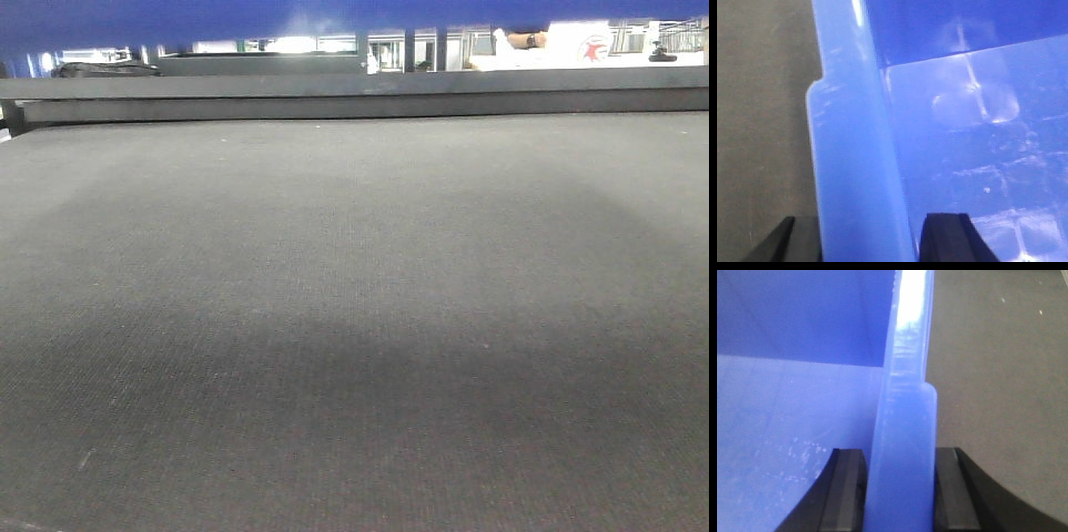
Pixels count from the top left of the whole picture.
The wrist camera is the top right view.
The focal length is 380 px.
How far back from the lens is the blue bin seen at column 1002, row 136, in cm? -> 27.6 cm
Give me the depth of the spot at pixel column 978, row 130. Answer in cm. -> 28.0 cm
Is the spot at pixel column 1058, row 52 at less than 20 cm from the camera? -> no
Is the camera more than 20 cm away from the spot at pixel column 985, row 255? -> no
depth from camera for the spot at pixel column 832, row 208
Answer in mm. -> 88 mm
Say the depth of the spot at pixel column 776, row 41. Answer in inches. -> 21.8 in
